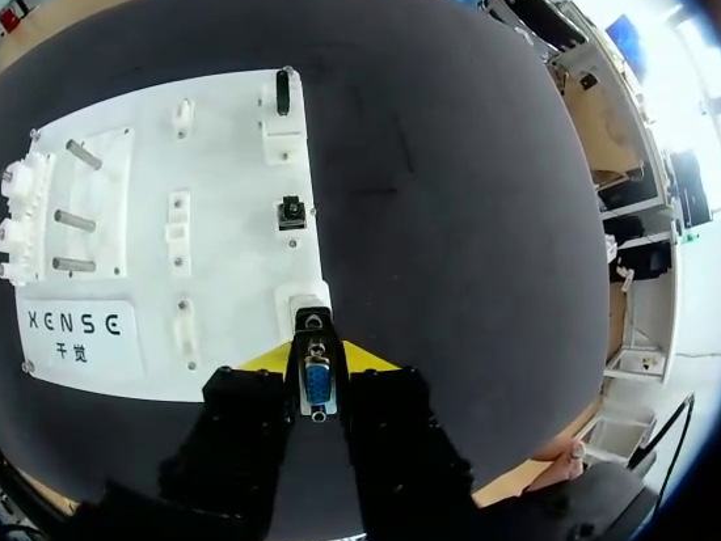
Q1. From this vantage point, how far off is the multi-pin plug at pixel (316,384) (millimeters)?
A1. Approximately 101 millimetres.

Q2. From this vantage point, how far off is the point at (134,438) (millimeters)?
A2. Approximately 137 millimetres.

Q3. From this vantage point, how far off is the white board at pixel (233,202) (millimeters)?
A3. Approximately 167 millimetres.

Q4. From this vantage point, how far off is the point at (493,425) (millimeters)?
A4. Approximately 237 millimetres.

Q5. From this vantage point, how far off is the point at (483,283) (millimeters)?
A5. Approximately 232 millimetres.

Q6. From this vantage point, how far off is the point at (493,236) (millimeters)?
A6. Approximately 239 millimetres.

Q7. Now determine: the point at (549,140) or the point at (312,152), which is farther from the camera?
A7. The point at (549,140).

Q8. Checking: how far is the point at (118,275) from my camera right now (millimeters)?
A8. Approximately 136 millimetres.

